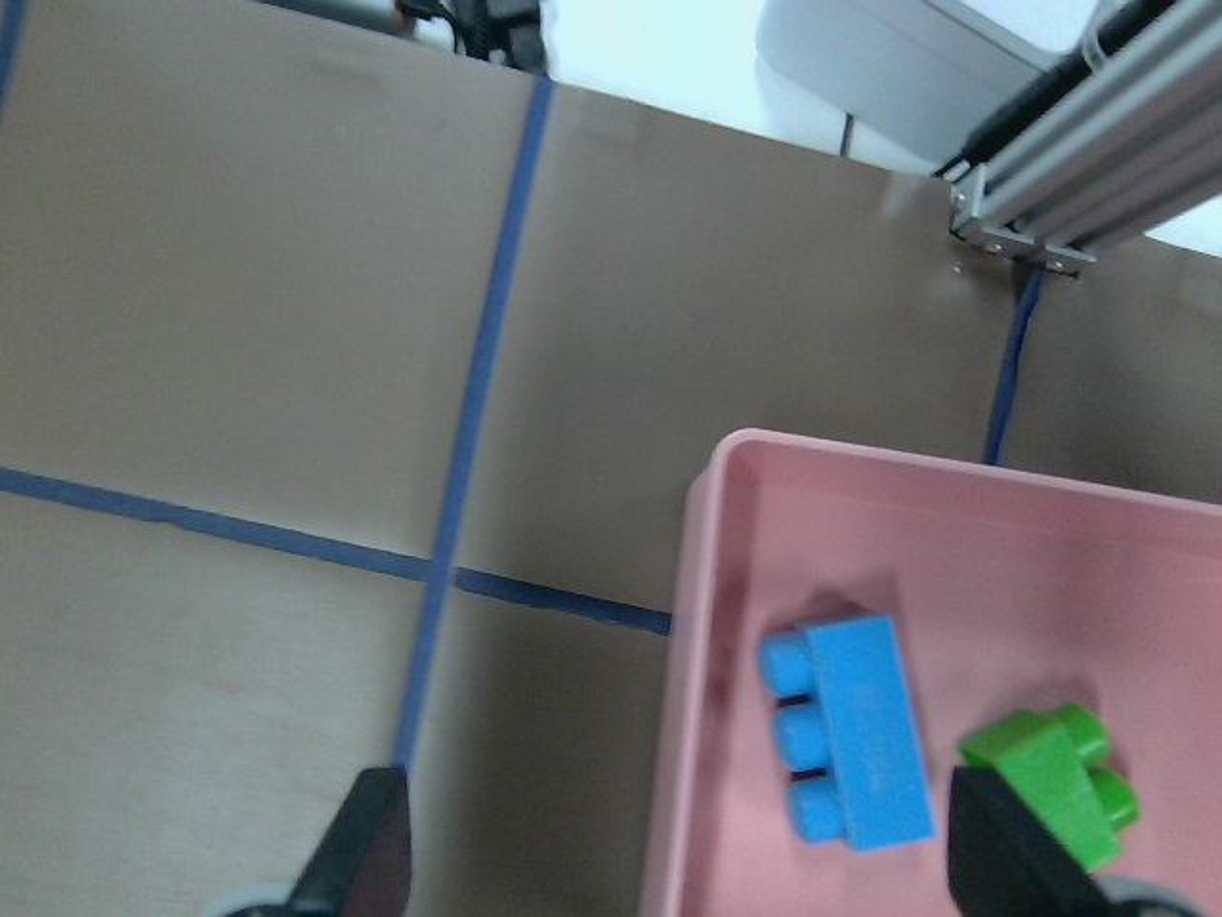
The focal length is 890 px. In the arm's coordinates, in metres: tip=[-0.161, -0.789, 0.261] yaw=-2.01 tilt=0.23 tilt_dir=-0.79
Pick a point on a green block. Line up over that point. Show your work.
Green block: at (1045, 753)
Spot straight below the gripper: (603, 641)
Gap right in the image ≈ 0.194 m
Gap up in the image ≈ -0.050 m
Image right, in the arm's axes = (cos(yaw), sin(yaw)) = (cos(-2.01), sin(-2.01)) = (-0.425, -0.905)
Image up, in the arm's axes = (-sin(yaw), cos(yaw)) = (0.905, -0.425)
Move = gap right × image right + gap up × image up = 0.194 × (-0.425, -0.905) + (-0.050) × (0.905, -0.425) = (-0.128, -0.154) m
Goal = tip + move = (-0.161, -0.789) + (-0.128, -0.154) = (-0.289, -0.943) m
Length of the move = √((-0.128)² + (-0.154)²) = 0.200 m
Lined up before moving (within 0.02 m)? 0.200 ≥ 0.02, so no
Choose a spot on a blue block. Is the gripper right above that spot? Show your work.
Blue block: at (850, 730)
Spot straight below the gripper: (603, 641)
Gap right in the image ≈ 0.106 m
Gap up in the image ≈ -0.038 m
Image right, in the arm's axes = (cos(yaw), sin(yaw)) = (cos(-2.01), sin(-2.01)) = (-0.425, -0.905)
Image up, in the arm's axes = (-sin(yaw), cos(yaw)) = (0.905, -0.425)
Move = gap right × image right + gap up × image up = 0.106 × (-0.425, -0.905) + (-0.038) × (0.905, -0.425) = (-0.079, -0.080) m
Goal = tip + move = (-0.161, -0.789) + (-0.079, -0.080) = (-0.240, -0.869) m
Length of the move = √((-0.079)² + (-0.080)²) = 0.112 m
Lined up (within 0.02 m)? 0.112 ≥ 0.02, so no
